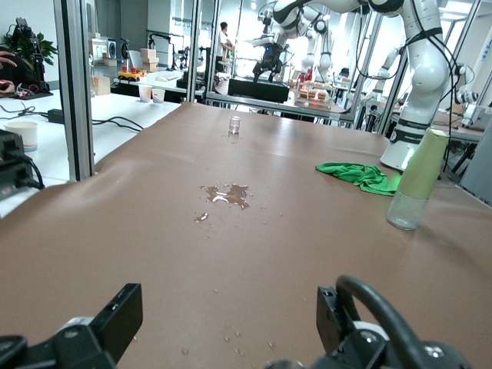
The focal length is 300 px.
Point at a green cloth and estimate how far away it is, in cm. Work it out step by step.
Pixel: (367, 177)
Endpoints: (316, 165), (389, 183)
Span in pixels = sqrt((389 - 316)^2 + (183 - 165)^2) = 75 px
Real span: about 23.8 cm
Distance = focal length * real span / span in pixels = 300 * 23.8 / 75 = 95.2 cm
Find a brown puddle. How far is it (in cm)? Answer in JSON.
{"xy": [236, 194], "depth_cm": 74.8}
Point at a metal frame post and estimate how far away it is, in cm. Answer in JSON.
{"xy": [71, 19], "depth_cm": 52.8}
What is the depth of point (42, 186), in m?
0.59
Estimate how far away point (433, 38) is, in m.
0.98
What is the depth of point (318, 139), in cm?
141.8
